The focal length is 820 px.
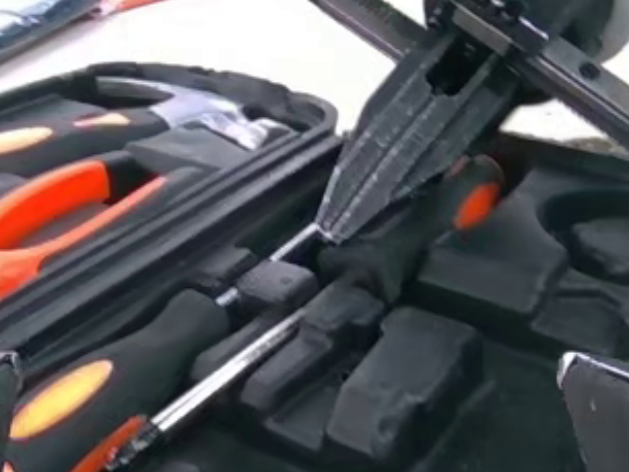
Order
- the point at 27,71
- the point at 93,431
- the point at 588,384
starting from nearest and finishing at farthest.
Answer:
the point at 588,384, the point at 93,431, the point at 27,71

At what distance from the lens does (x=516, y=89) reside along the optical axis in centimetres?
25.0

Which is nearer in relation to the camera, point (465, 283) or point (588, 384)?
point (588, 384)

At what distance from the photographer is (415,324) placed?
20.9 cm

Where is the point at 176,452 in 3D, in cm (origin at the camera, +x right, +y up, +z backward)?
(-3.1, -4.9, -18.1)

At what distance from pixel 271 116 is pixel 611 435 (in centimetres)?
27.1

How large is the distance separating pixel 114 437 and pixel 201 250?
7.8 cm

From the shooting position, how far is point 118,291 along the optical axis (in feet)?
0.71

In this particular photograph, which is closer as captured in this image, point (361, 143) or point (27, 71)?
point (361, 143)

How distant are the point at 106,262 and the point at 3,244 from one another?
4.3cm

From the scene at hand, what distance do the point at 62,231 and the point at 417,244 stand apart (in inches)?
4.31

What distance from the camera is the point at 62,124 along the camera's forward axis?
32.2 cm

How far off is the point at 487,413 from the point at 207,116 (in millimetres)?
189

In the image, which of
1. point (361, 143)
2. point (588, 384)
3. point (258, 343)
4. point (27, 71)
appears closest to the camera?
point (588, 384)

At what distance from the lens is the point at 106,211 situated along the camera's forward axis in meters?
0.27

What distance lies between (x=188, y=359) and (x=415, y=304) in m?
0.07

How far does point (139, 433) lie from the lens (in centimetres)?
17.7

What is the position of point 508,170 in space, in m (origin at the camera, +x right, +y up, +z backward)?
(0.067, 0.022, -0.299)

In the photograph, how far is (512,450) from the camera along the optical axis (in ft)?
0.63

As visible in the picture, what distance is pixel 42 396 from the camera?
0.576 ft

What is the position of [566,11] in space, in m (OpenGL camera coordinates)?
(0.068, 0.061, -0.242)

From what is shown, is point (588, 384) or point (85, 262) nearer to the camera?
point (588, 384)

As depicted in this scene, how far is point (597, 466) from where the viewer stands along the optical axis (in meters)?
0.10
